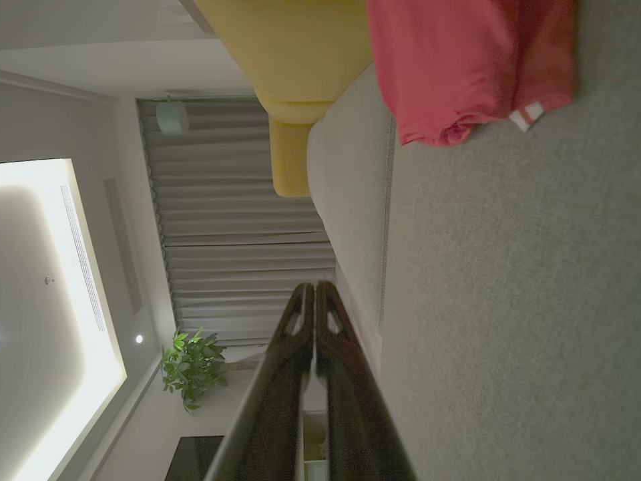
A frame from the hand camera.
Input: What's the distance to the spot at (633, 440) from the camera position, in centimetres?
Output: 10.8
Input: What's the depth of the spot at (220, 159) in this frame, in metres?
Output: 3.590
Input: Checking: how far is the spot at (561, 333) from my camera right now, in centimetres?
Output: 13.9
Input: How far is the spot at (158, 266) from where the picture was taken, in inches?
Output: 148.3
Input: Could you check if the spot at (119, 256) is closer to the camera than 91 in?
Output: no
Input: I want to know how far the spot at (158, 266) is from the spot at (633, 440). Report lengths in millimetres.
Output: 4177
